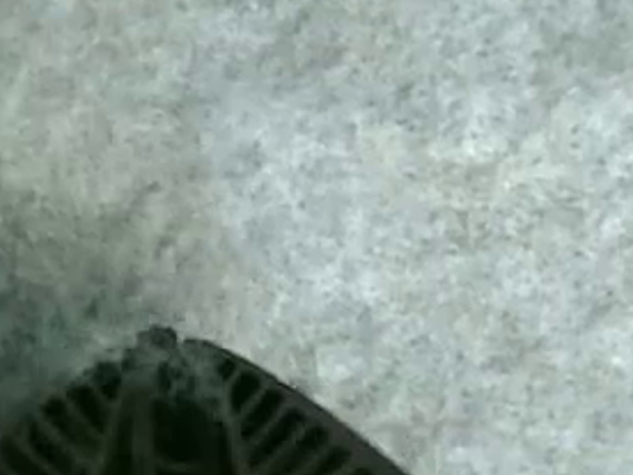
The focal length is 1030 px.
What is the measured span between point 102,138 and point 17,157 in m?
0.011

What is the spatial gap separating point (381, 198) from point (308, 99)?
0.016 metres

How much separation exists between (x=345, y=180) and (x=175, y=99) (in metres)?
0.025

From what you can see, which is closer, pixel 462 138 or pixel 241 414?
pixel 241 414

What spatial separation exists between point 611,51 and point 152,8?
62mm

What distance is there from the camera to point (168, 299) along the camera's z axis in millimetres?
133

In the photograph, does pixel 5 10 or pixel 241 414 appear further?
pixel 5 10

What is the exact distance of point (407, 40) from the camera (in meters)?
0.138

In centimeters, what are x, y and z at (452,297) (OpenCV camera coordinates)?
(1.8, 0.8, 13.7)

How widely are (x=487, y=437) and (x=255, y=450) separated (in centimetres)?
4.1

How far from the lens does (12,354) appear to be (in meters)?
0.131

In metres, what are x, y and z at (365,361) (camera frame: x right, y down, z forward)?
(0.006, 0.016, 0.135)

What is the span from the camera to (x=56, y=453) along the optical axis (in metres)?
0.104

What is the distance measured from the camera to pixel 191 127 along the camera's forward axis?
0.442ft

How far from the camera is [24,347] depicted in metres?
0.131

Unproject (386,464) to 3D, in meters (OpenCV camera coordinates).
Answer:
(0.007, 0.022, 0.103)

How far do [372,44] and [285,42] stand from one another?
0.038ft

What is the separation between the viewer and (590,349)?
0.138 m

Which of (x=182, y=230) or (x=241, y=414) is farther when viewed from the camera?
(x=182, y=230)

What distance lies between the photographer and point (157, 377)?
0.116 meters

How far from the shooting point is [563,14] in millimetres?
140
